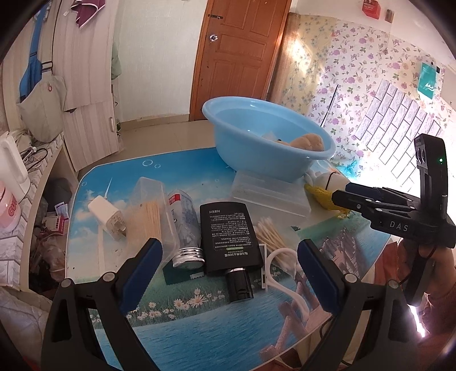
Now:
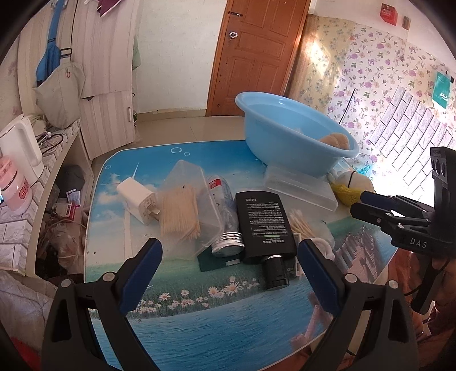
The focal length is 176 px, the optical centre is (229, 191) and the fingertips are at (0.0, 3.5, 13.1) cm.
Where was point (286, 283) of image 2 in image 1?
[249, 296]
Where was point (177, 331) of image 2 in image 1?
[147, 340]
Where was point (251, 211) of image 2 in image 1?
[214, 224]
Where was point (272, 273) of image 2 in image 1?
[233, 287]
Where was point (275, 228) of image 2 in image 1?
[239, 240]
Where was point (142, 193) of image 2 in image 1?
[109, 211]
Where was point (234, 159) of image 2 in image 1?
[204, 168]
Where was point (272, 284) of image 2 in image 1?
[236, 298]
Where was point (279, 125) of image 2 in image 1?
[243, 131]
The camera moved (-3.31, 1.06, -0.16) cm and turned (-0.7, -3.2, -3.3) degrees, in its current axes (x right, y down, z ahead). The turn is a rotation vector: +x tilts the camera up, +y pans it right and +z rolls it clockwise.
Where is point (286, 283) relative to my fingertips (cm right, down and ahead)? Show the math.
In image 1: (249, 296)
Lens distortion: too large to triangulate
Depth by eye: about 14.4 cm
Right of the camera: about 5.4 cm
Down from the camera: about 8.7 cm
Offset = (right, down, depth) - fingertips = (5.4, 8.7, 14.4) - (0.0, 3.5, 13.1) = (5.4, 5.2, 1.3) cm
Between the fingers? no
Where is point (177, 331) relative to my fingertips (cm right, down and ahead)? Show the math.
In image 1: (147, 340)
Lens distortion: too large to triangulate
Depth by eye: about 11.5 cm
Right of the camera: about -4.6 cm
Down from the camera: about 12.6 cm
Offset = (right, down, depth) - fingertips = (-4.6, 12.6, 11.5) - (0.0, 3.5, 13.1) = (-4.6, 9.1, -1.6) cm
Between the fingers? no
